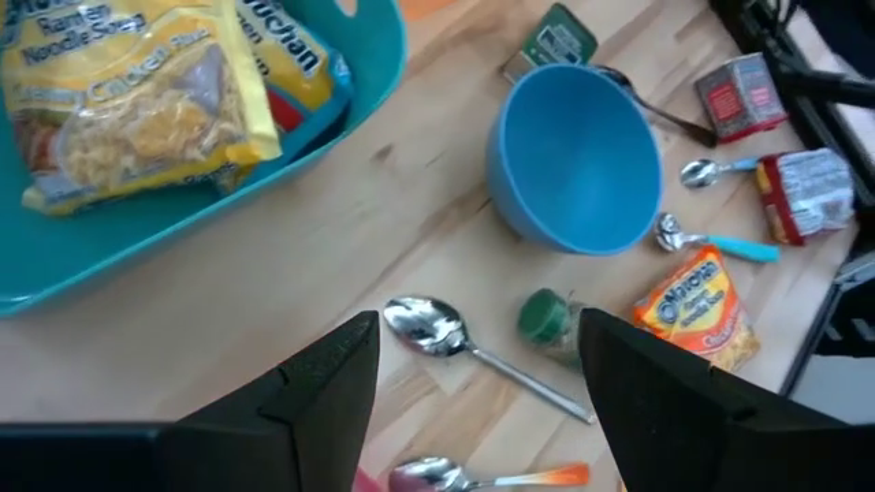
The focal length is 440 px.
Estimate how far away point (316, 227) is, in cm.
31.4
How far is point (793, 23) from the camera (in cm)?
59.8
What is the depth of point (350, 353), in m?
0.081
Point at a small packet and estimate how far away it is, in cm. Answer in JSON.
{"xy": [803, 178], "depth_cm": 49.5}
